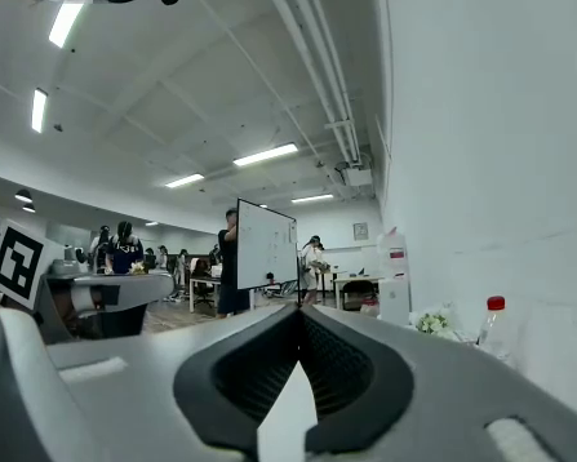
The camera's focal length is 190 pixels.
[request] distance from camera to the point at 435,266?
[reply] 32.6 inches
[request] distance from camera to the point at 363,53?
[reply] 67.7 inches
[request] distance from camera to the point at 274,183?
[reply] 210.6 inches
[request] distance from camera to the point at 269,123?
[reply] 123.8 inches
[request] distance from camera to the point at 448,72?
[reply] 13.1 inches
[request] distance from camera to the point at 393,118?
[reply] 49.5 inches
